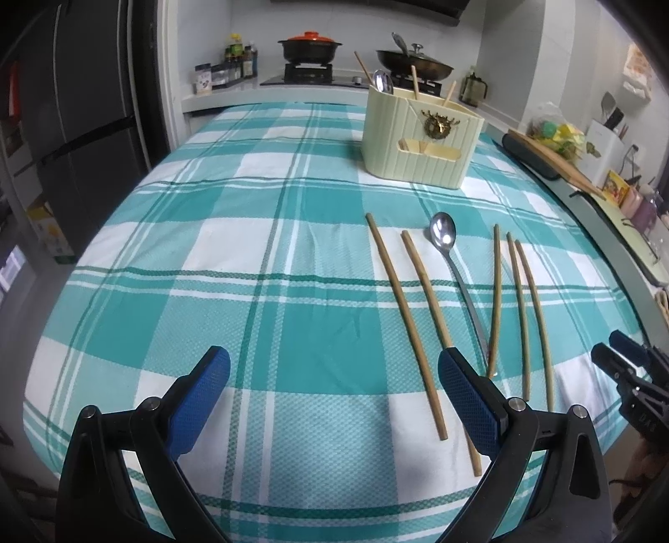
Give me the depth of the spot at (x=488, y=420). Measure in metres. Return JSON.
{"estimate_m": 0.062}
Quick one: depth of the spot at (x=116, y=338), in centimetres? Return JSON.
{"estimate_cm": 15.4}
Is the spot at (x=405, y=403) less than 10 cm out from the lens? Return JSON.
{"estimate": false}
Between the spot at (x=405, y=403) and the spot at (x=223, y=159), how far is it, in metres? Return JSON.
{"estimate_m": 0.415}
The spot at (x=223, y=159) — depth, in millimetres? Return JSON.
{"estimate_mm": 364}
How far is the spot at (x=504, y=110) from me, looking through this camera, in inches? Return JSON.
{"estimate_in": 30.5}
